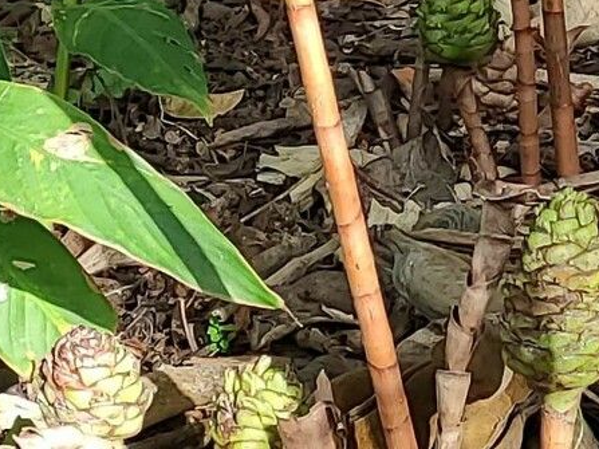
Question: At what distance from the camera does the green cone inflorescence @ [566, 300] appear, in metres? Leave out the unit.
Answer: 1.26

